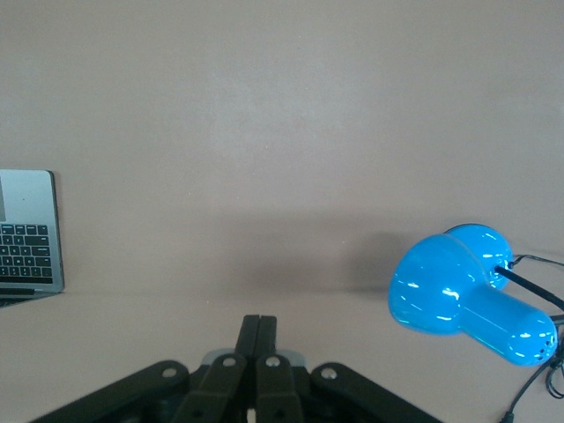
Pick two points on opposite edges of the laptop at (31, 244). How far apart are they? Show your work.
Physical size ≈ 22.5 cm
Edge pixels: (31, 170), (31, 299)
Size in the image = 299 - 170 = 129 px
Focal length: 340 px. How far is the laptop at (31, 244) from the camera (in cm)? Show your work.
Distance from the camera = focal length * physical size / size in the image = 340 * 22.5 / 129 = 59.3 cm
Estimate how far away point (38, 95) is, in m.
0.541
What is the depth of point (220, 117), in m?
0.544
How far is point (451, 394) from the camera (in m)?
0.622
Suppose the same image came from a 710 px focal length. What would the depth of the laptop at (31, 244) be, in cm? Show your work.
Distance from the camera = focal length * physical size / size in the image = 710 * 22.5 / 129 = 123.8 cm
